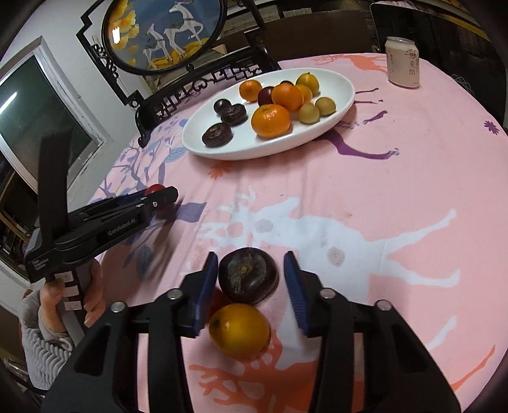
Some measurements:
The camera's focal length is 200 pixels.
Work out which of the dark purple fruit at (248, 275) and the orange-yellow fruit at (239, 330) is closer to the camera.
orange-yellow fruit
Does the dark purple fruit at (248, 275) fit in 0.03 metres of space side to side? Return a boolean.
false
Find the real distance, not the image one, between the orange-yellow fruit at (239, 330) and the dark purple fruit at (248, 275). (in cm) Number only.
3.9
